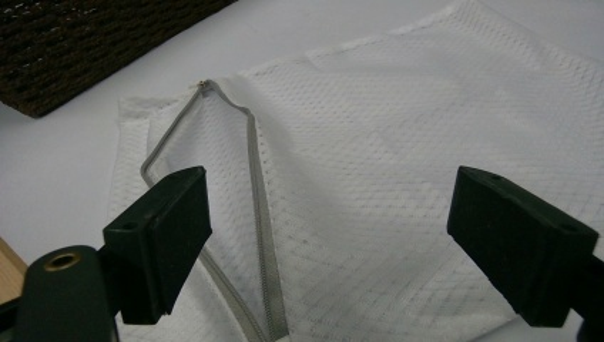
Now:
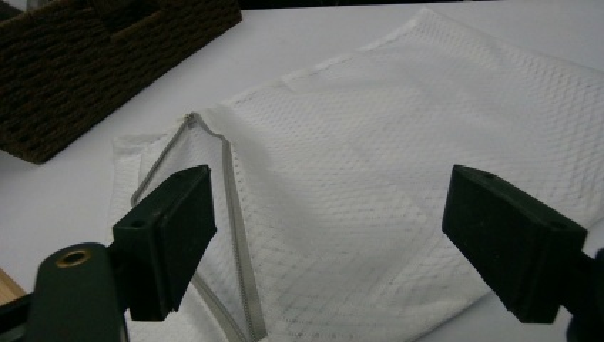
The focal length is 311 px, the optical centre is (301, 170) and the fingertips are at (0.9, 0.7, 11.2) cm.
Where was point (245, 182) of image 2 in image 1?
[272, 164]
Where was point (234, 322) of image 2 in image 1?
[251, 316]
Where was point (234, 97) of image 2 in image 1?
[253, 68]
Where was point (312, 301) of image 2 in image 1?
[339, 301]
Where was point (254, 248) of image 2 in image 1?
[279, 238]
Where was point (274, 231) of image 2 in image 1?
[301, 221]
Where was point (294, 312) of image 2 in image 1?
[319, 312]
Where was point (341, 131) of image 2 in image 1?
[368, 118]
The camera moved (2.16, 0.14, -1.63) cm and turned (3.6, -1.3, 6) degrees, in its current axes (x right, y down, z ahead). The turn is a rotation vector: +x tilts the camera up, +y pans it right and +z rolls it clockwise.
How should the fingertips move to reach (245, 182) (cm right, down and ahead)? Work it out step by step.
Same point in image 1: (272, 164)
Lens distortion: small
Corrected for the turn = (272, 164) rotated by (-3.6, 1.3, -6) degrees = (280, 186)
Shift in x = 280 - 245 = 35 px
Pixels from centre = 280 - 301 = -21 px
Depth = (focal length · move right - pixels from centre · move ahead) / shift = (311 · 2.16 - (-21) · (-1.63)) / 35 = (671.76 - 34.23) / 35 = 637.53 / 35 = 18.2 cm
Right of the camera = (x - centre x) · depth / focal length = (245 - 301) · 18.2 / 311 = -3.3 cm
Down from the camera = (y - centre y) · depth / focal length = (182 - 170) · 18.2 / 311 = 0.7 cm
Offset = (right, down, depth) - fingertips = (-3.3, 0.7, 18.2) - (0.9, 0.7, 11.2) = (-4.2, 0.0, 7.0) cm
Would the fingertips close on that exact spot? no
